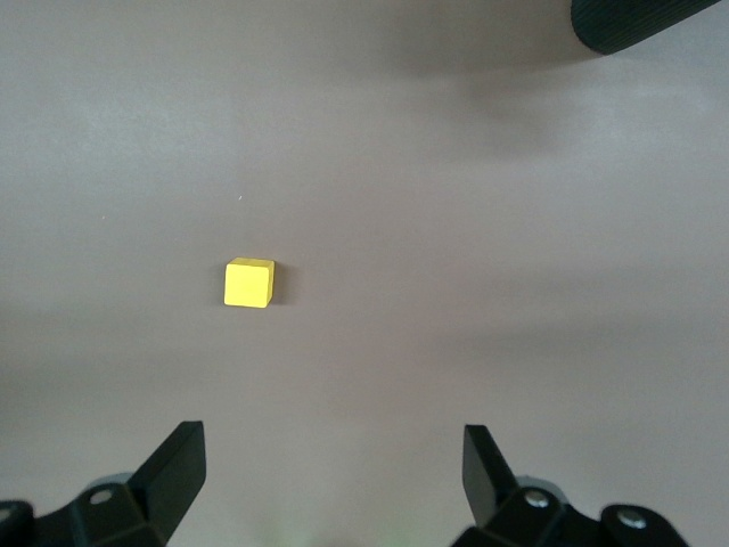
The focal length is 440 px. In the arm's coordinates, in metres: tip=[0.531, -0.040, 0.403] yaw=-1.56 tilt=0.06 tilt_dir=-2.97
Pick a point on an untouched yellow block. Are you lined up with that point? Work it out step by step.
Untouched yellow block: at (248, 276)
Spot straight below the gripper: (352, 266)
Error right in the picture ≈ -0.121 m
Error up in the picture ≈ -0.003 m
Picture right, in the arm's axes = (cos(yaw), sin(yaw)) = (cos(-1.56), sin(-1.56)) = (0.011, -1.000)
Picture up, in the arm's axes = (-sin(yaw), cos(yaw)) = (1.000, 0.011)
Move = error right × picture right + error up × picture up = -0.121 × (0.011, -1.000) + (-0.003) × (1.000, 0.011) = (-0.004, 0.121) m
New position = tip + move = (0.531, -0.040) + (-0.004, 0.121) = (0.527, 0.081) m
Length of the move = √((-0.004)² + 0.121²) = 0.121 m
Lined up (within 0.02 m)? 0.121 ≥ 0.02, so no
